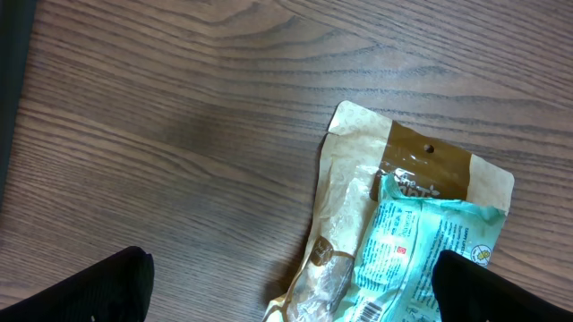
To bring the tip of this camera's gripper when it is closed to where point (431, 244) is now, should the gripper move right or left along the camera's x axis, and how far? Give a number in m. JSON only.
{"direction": "right", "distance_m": 0.091}

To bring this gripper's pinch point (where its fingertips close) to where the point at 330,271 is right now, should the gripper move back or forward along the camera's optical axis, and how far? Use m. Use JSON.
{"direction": "forward", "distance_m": 0.122}

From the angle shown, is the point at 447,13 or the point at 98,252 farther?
the point at 98,252

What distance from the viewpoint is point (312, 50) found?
217 mm

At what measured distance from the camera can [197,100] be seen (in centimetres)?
22.5

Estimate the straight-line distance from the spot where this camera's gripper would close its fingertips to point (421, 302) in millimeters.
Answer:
138

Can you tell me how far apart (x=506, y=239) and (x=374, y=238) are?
136mm

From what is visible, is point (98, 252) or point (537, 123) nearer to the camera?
point (537, 123)

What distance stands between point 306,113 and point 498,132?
5.99 inches

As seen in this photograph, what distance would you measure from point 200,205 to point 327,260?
4.39 inches

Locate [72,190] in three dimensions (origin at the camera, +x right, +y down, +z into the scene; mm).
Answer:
(-180, 24, 240)

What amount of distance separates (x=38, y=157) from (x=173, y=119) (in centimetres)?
11.7

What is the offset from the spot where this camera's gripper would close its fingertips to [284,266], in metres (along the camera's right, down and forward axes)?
(-0.002, 0.056, 0.156)

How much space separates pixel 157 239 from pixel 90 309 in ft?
0.62

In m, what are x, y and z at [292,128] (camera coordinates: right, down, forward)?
(0.003, -0.026, 0.228)

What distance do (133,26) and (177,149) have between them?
0.318 ft

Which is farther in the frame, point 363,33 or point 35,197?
point 35,197

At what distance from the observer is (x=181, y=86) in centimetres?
22.3

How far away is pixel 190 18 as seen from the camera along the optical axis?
8.40 inches

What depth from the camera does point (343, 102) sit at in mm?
224

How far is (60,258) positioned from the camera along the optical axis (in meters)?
0.25

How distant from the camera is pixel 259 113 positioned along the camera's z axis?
0.23 m

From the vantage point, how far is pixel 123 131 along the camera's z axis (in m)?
0.23

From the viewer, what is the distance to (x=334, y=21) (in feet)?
0.70

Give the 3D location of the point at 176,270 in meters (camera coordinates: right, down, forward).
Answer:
(-0.097, 0.095, 0.253)
